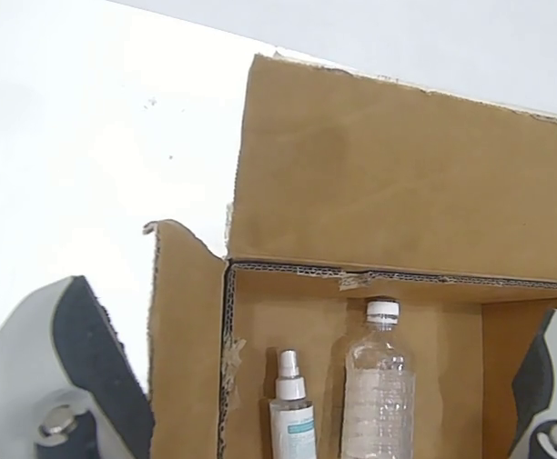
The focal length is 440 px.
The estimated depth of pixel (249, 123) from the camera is 19.9 centimetres.
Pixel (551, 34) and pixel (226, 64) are 139.4 centimetres apart.
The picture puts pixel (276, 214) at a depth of 23.9 centimetres.
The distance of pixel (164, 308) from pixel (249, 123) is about 9.1 centimetres.
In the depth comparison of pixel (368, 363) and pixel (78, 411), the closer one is pixel (78, 411).
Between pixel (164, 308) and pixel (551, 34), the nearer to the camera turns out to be pixel (164, 308).
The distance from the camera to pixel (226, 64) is 46.0 centimetres.
